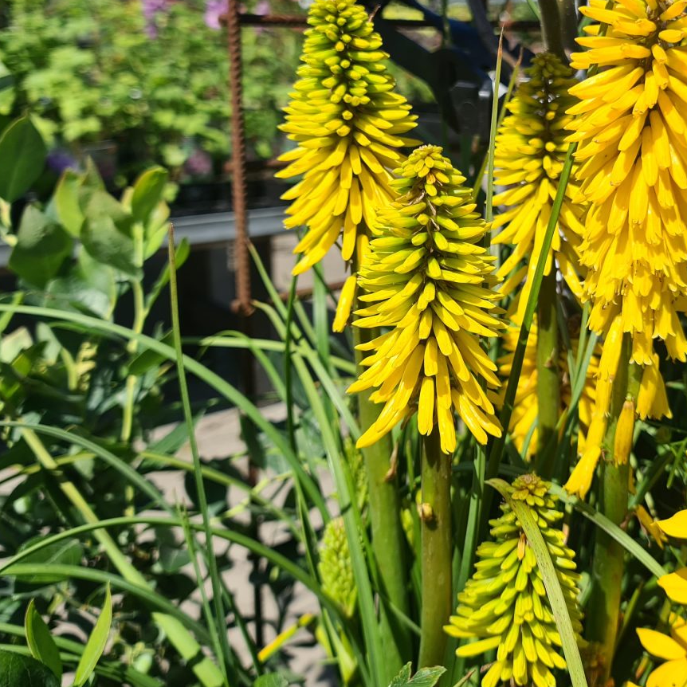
Question: Could you check which is nearer to the camera, the spot at (112, 108) or the broad green leaf near (95, 642)? Format: JSON
Answer: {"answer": "broad green leaf near (95, 642)"}

Question: Compute the depth of the green-tipped flower spike near (429, 306) in camera coordinates. I need it in inches. Round it. Format: JSON
Answer: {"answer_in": 15}

Question: Tell me which of the spot at (515, 591) and the spot at (533, 186) is more distant from the lens. Format: JSON
Answer: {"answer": "spot at (533, 186)"}

Question: Estimate depth: the thin green stem near (604, 541). I need it in inches. Round it. Format: JSON
Answer: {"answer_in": 17}

